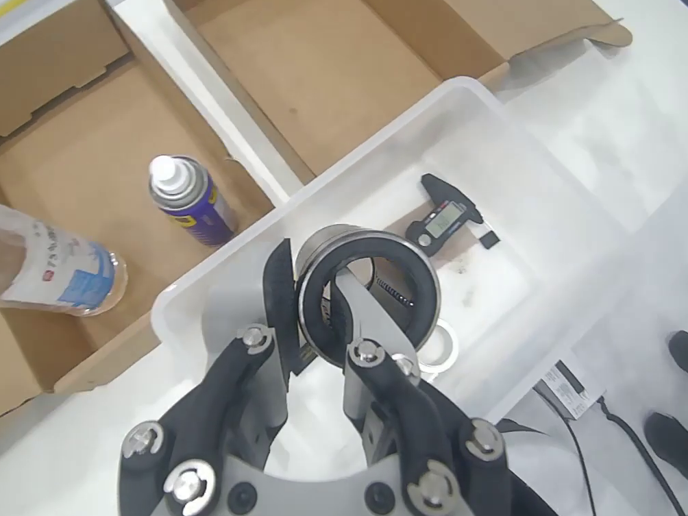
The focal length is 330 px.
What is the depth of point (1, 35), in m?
1.431
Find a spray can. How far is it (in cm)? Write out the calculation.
Position in the image: (184, 190)
Opposite edges: (167, 214), (214, 184)
Size in pixels = √((214 − 167)² + (214 − 184)²) = 56 px
True size ≈ 3.9 cm
Distance = focal length × true size ÷ size in pixels = 330 × 3.9 ÷ 56 = 23.0 cm
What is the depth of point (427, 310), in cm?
13.1
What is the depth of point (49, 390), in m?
0.231
